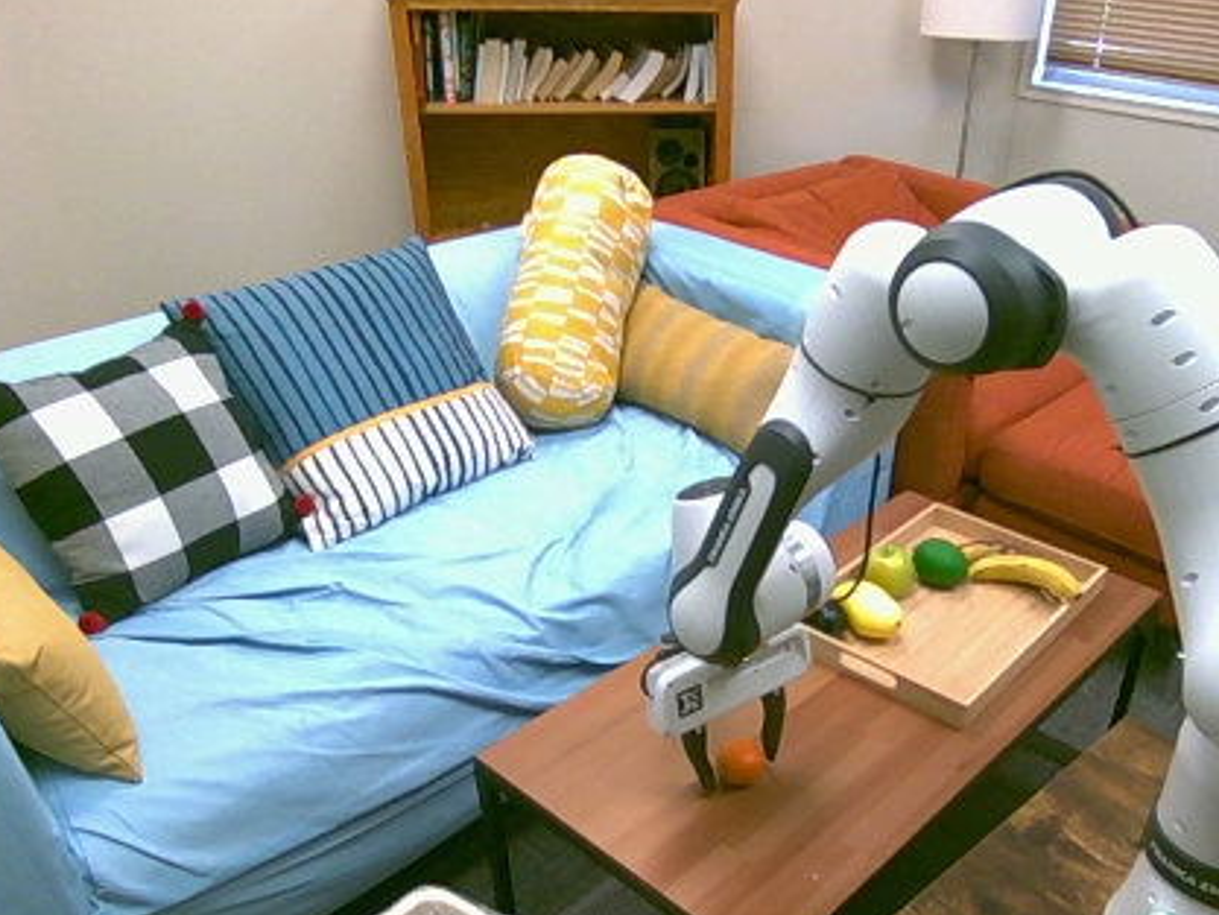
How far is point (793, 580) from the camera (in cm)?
108.0
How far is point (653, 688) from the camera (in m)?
1.199
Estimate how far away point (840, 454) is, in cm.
95.3
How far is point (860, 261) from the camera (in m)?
0.887
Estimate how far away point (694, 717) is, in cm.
122.5
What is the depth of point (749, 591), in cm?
101.8
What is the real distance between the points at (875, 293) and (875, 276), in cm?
1.3
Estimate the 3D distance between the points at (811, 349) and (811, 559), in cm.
22.7
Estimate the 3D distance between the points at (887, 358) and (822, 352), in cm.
5.6
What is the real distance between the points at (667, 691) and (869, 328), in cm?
45.2
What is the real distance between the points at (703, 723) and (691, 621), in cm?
21.8
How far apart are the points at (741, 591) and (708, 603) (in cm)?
3.6
